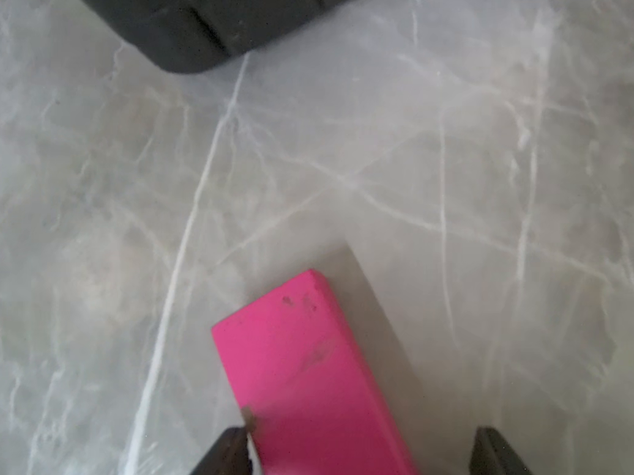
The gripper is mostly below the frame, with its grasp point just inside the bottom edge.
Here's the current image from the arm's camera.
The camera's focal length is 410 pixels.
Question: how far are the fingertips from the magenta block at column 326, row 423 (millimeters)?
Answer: The straight-line distance between the gripper tips and the magenta block at column 326, row 423 is 13 millimeters.

